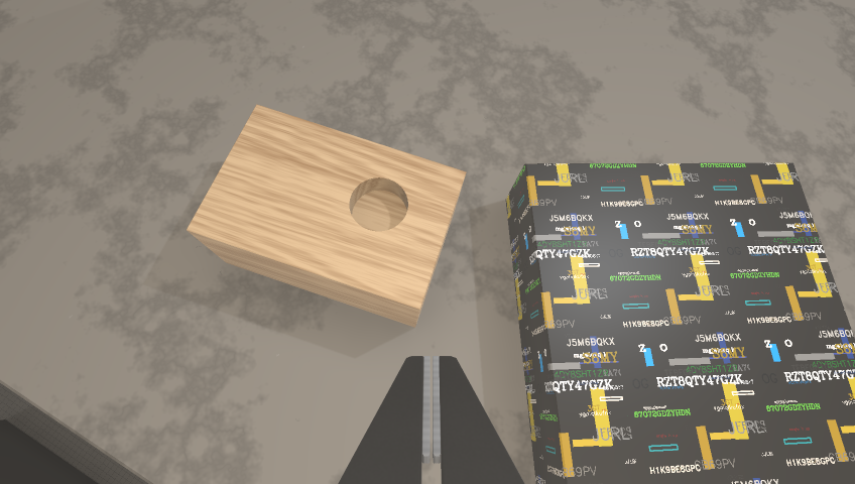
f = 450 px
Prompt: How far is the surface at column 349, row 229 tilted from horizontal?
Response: 0 deg

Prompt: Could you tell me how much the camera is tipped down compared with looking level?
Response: 70 deg

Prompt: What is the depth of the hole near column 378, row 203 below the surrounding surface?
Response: 0.6 in

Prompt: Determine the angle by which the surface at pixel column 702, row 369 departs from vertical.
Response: 90 deg

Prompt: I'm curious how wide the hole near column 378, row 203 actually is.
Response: 1.3 in

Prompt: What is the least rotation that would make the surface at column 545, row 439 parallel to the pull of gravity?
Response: 0 deg

